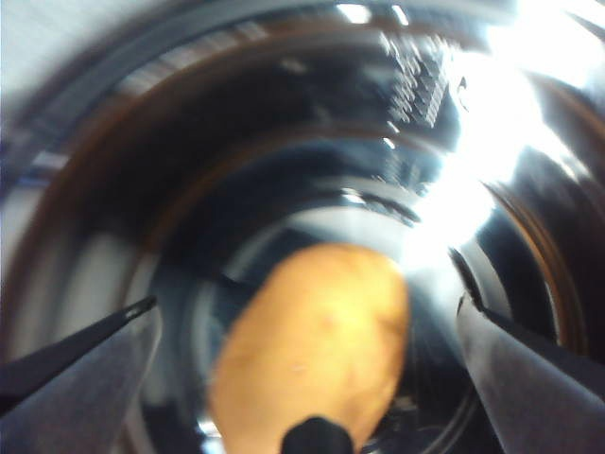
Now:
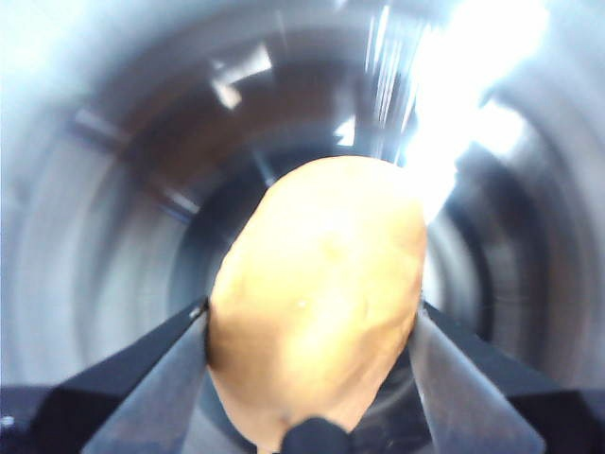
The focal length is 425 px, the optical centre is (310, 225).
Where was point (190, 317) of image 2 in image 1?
on the gripper
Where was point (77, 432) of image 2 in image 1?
on the gripper
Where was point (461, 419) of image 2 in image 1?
on the gripper
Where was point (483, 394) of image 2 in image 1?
on the gripper
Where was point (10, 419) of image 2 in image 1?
on the gripper
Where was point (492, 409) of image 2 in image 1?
on the gripper
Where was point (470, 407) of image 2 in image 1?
on the gripper
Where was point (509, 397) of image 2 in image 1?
on the gripper
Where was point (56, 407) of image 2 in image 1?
on the gripper
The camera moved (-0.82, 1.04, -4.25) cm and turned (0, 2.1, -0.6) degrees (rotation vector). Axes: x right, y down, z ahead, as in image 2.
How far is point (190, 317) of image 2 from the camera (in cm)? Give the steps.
Same point in image 1: it moves with the camera, so can't triangulate
Estimated depth ≈ 11.4 cm
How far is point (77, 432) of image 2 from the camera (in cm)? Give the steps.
Same point in image 1: it moves with the camera, so can't triangulate
Estimated depth ≈ 7.1 cm
